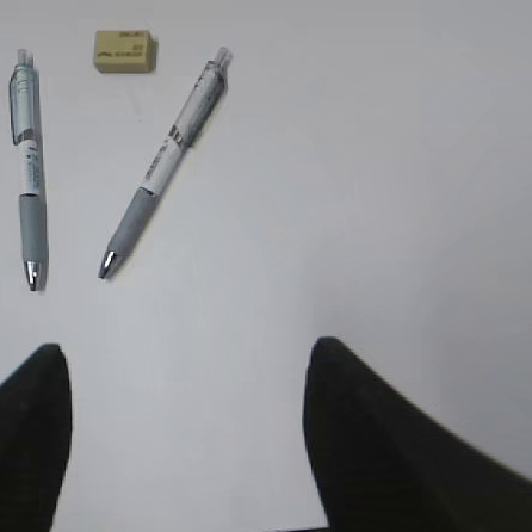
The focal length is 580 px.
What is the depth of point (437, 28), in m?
0.315
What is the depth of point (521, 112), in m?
0.298
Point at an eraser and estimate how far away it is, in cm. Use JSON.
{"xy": [122, 50], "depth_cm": 33.5}
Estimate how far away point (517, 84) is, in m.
0.301
